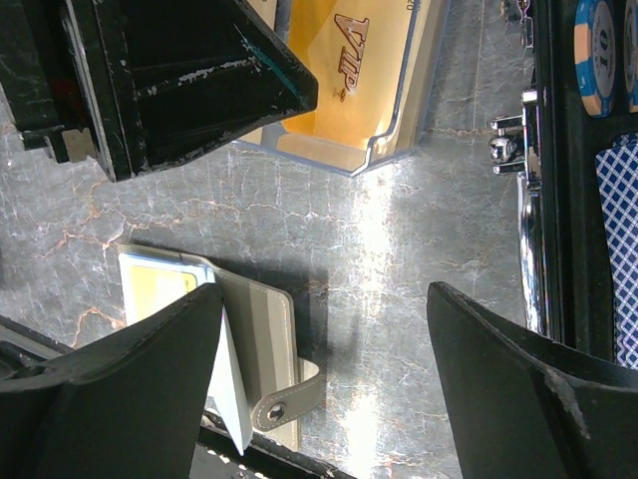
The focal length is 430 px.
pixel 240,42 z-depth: 0.138 m
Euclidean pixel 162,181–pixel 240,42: 0.162 m
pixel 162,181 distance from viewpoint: 0.279 m
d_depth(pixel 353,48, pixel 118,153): 0.058 m
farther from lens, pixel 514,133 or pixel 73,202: Pixel 73,202
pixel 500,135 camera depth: 0.144 m
